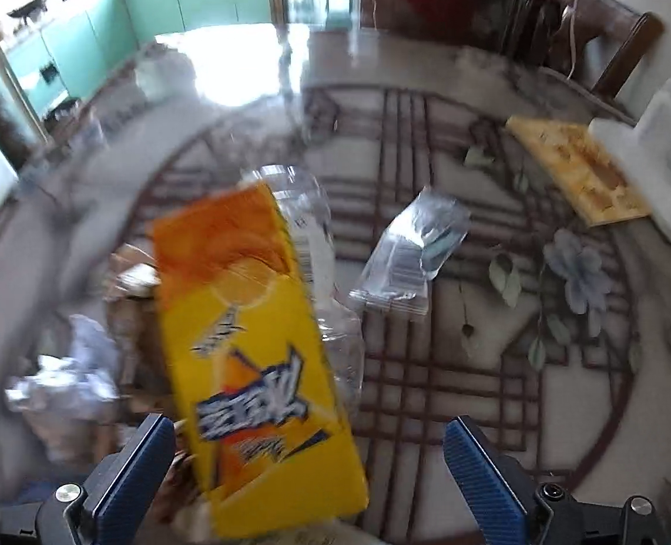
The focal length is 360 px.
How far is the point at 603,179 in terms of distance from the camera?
309mm

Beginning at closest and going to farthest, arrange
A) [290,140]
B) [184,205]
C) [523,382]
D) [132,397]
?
[132,397], [523,382], [184,205], [290,140]

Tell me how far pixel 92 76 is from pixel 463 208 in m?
2.55

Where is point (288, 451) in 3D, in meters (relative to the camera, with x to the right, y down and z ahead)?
(-0.015, 0.058, 0.106)

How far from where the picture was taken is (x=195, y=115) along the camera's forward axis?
34.4cm

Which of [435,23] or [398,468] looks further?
[435,23]

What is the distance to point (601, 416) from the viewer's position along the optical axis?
0.18m

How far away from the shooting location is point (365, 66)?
0.41 meters

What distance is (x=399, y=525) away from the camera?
0.15 m

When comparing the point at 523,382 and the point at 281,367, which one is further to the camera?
the point at 523,382

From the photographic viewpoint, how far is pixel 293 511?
0.10 metres

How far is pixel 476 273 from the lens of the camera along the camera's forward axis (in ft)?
0.79

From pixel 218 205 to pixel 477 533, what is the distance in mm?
214

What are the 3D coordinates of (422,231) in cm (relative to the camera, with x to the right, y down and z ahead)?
(5.3, -2.6, 21.5)

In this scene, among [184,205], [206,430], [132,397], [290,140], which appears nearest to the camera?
[206,430]

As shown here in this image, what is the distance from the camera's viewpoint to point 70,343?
202mm

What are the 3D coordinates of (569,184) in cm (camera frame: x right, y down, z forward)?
(23.2, -9.3, 29.7)

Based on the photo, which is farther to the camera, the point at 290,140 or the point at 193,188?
the point at 290,140

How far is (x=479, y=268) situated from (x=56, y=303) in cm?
32.0

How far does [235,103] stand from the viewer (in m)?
0.35

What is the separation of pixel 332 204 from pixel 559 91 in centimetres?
45.6

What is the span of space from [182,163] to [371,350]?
0.23 m

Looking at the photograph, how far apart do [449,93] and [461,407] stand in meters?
0.35
